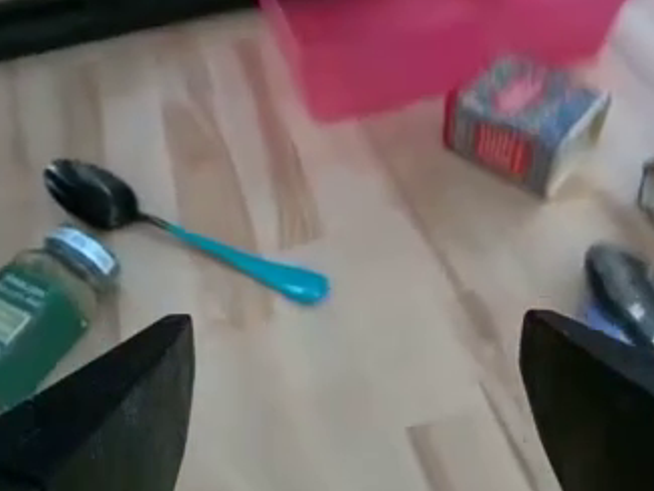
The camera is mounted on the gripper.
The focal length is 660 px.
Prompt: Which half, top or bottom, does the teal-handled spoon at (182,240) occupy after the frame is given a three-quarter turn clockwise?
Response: bottom

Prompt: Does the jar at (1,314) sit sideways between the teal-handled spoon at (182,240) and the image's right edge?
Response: no

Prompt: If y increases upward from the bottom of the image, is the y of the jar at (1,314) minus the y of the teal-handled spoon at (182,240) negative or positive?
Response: negative

